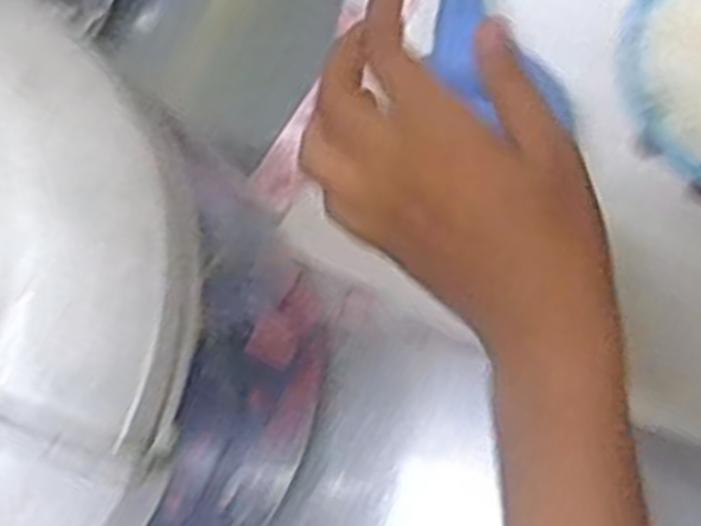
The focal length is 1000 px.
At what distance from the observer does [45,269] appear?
1.066 ft

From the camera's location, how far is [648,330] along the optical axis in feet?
1.616

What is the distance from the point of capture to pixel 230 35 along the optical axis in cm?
64.1

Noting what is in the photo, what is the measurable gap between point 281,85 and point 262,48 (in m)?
0.026

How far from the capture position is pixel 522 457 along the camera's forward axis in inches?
12.80

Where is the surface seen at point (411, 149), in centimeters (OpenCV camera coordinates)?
(2.1, -3.7, 33.1)

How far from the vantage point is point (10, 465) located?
30.1 cm

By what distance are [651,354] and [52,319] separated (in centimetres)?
28.9

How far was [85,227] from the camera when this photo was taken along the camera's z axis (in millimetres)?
331

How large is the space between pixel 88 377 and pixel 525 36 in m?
0.319

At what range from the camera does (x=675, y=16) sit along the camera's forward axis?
1.063ft

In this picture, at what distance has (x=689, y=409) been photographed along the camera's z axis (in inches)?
18.87

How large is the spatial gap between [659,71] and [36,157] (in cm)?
19.8

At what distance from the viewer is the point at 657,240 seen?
1.641ft

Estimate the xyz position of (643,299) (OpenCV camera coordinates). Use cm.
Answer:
(14.9, 1.9, 49.6)

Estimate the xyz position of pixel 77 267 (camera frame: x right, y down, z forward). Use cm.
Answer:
(-7.8, 0.1, 32.8)
